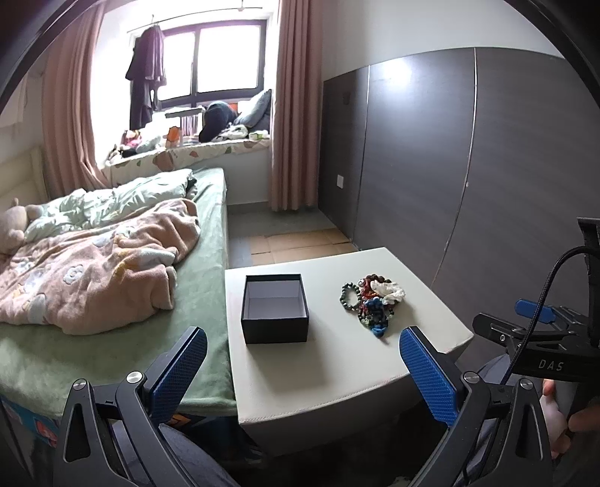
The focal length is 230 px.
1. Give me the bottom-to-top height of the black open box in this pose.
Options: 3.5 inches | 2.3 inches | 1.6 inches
2.3 inches
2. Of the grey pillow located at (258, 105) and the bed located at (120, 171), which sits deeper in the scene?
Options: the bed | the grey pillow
the grey pillow
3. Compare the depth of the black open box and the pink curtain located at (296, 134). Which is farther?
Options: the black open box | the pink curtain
the pink curtain
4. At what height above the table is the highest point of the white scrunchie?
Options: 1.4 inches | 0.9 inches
1.4 inches
